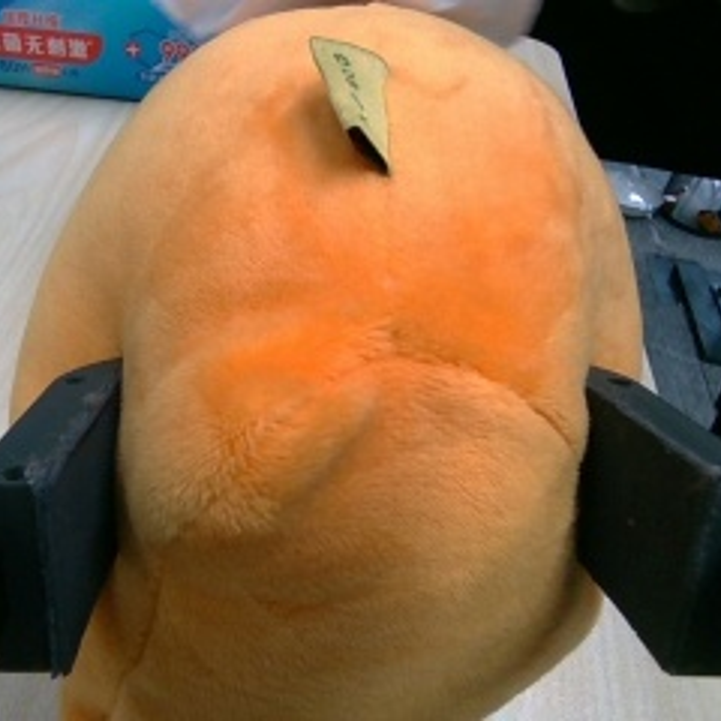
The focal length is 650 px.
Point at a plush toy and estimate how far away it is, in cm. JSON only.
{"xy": [355, 310], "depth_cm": 6.9}
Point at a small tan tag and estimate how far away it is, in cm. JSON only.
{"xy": [352, 67], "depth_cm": 7.8}
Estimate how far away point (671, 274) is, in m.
1.399
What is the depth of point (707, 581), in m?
0.067
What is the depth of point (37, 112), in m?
0.296
